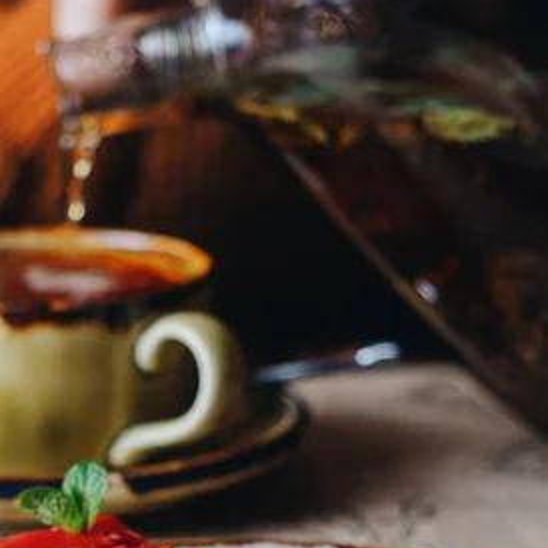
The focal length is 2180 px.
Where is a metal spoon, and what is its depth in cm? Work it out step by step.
Position in the image: (329, 365)
Edge pixels: (251, 379), (401, 351)
Span in the image = √((401 - 251)² + (379 - 351)²) = 153 px
True span ≈ 4.8 cm
Distance from the camera = focal length · true span / span in the image = 2180 · 4.8 / 153 = 68.4 cm
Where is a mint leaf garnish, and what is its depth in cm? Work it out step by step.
Position in the image: (69, 499)
Edge pixels: (31, 513), (107, 483)
Span in the image = √((107 - 31)² + (513 - 483)²) = 82 px
True span ≈ 2.0 cm
Distance from the camera = focal length · true span / span in the image = 2180 · 2.0 / 82 = 53.2 cm
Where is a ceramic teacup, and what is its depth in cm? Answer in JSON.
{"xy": [53, 351], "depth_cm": 61.9}
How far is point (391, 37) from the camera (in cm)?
61.1
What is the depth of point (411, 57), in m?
0.613
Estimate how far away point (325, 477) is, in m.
0.681
